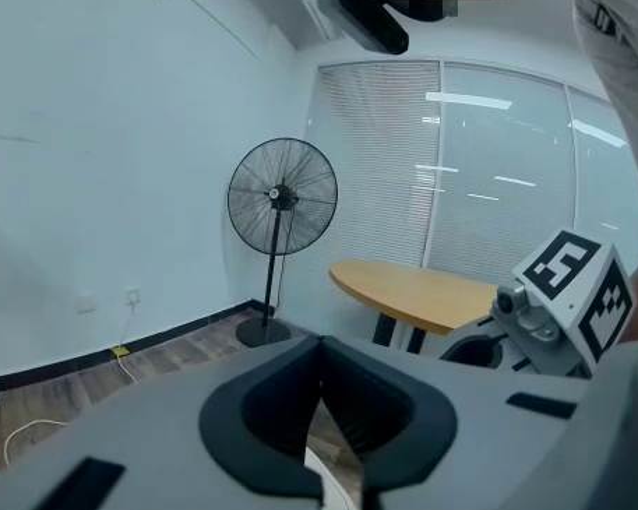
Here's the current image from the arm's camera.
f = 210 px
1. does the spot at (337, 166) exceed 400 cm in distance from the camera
No.
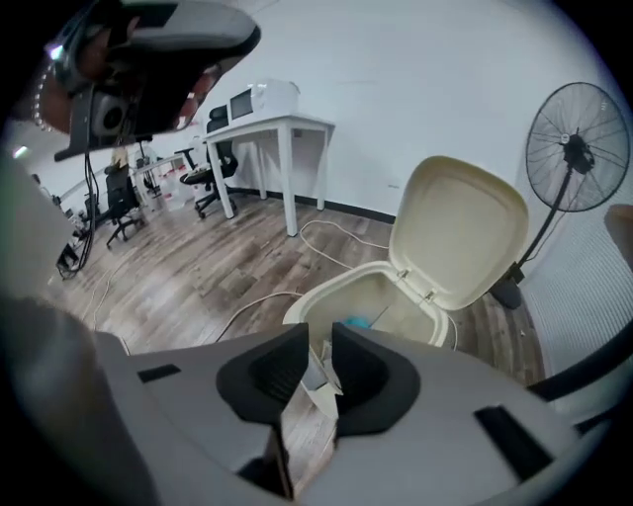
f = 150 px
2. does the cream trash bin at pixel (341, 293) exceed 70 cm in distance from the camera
No.
